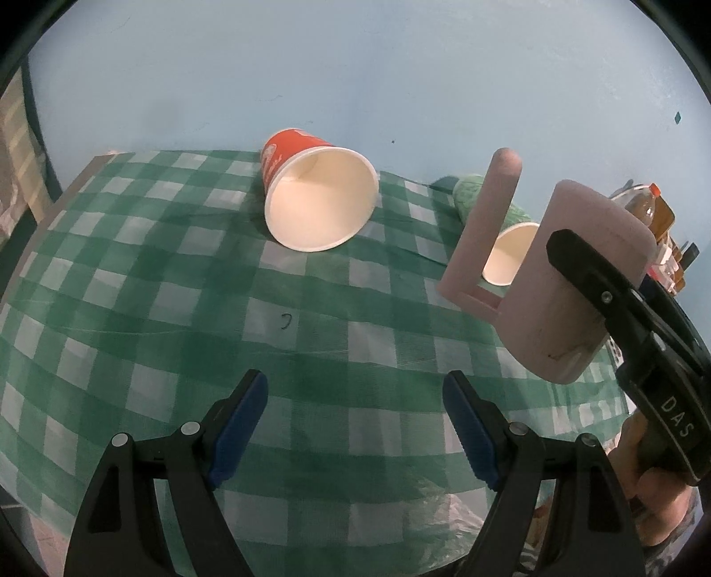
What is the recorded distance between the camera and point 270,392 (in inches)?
5.81

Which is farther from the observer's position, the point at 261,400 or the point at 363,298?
the point at 363,298

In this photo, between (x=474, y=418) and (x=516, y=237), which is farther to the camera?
(x=516, y=237)

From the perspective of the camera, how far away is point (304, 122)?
0.859 feet

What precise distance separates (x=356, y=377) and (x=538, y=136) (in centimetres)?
39.9

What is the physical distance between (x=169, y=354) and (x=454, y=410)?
0.513 feet

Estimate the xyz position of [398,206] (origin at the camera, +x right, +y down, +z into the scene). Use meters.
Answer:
(0.052, -0.106, 0.295)

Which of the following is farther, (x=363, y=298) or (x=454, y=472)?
(x=363, y=298)

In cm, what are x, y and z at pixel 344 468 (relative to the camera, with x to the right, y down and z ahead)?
(-0.5, 9.7, 13.6)

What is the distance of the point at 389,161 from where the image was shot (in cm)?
31.9

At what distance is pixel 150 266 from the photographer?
0.16 metres

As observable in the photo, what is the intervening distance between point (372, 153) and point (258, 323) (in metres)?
0.26

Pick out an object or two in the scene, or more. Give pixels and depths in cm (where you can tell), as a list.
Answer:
- red paper cup [316,195]: 23.4 cm
- mug [565,289]: 9.7 cm
- green paper cup [503,238]

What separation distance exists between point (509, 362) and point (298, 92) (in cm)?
34.8

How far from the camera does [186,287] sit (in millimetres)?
164

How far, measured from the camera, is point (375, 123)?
27.2cm

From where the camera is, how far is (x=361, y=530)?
11.6 centimetres

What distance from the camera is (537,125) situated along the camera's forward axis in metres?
0.26
